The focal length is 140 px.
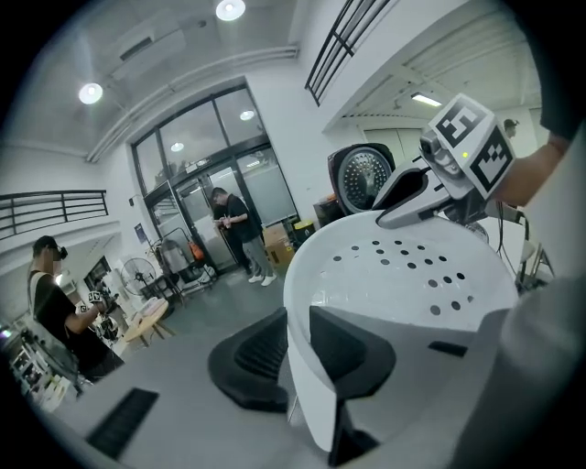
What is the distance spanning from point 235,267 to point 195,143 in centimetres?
320.7

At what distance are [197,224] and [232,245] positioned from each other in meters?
1.03

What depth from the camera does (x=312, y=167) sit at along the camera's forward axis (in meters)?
2.93

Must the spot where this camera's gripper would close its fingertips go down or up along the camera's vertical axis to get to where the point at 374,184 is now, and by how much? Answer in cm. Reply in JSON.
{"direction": "up", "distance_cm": 23.8}

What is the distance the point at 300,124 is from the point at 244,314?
3831 mm

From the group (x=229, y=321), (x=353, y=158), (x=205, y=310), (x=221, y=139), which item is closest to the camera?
(x=353, y=158)

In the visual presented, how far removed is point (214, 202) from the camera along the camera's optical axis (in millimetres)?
1755

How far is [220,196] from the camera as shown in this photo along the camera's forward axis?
5.653 ft

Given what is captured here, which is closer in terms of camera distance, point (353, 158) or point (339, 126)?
point (353, 158)

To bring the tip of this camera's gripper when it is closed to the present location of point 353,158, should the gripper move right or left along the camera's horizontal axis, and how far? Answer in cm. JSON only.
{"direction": "right", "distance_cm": 17.5}

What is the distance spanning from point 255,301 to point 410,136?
21.028ft

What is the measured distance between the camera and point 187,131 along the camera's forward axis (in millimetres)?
2379

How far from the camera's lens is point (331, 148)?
288.0 centimetres

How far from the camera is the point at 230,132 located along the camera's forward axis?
2.62m

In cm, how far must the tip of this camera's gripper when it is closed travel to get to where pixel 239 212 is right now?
180.2

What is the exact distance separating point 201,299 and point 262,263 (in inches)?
67.58

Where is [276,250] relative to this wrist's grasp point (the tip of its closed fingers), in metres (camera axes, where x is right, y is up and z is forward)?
(-0.380, -0.195, 2.430)

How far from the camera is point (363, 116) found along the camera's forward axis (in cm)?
269.5

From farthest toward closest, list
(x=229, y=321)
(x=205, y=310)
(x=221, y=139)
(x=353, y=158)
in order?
(x=221, y=139) → (x=205, y=310) → (x=229, y=321) → (x=353, y=158)

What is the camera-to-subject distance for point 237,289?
2.37 m

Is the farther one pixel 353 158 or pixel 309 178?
pixel 309 178

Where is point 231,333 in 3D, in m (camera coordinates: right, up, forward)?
(-0.801, -1.195, 1.419)

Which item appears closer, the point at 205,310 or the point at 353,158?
the point at 353,158

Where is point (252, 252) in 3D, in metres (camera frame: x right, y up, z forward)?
(-0.633, -0.220, 1.944)

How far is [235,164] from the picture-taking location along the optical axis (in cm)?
282.7

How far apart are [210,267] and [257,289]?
5.544 feet

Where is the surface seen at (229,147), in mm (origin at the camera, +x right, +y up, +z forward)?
(-1523, 2060, 2663)
